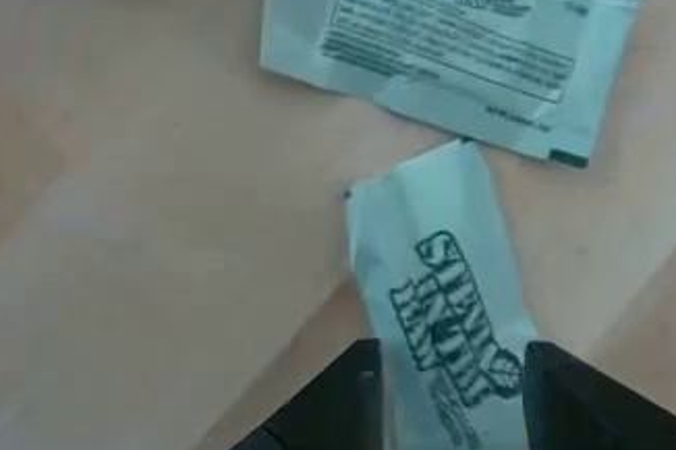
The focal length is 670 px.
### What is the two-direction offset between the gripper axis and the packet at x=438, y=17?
You'd move 0.1 in to the left and 2.1 in up.

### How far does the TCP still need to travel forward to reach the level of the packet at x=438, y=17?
Estimated 0.8 in.

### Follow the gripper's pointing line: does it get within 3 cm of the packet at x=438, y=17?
no

